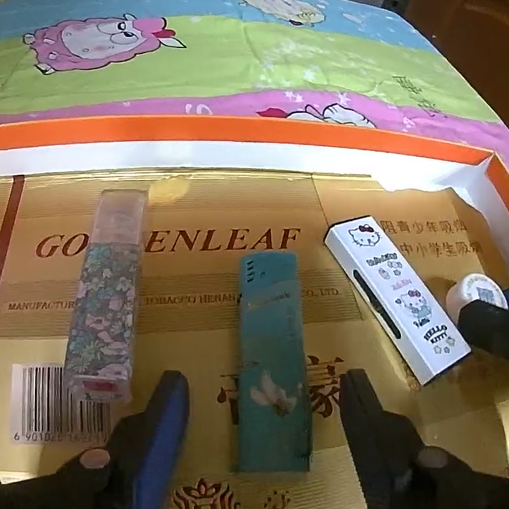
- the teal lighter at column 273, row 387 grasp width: 2.1 centimetres.
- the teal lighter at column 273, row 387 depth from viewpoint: 12.4 centimetres.
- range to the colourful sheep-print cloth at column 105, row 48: 24.7 centimetres.
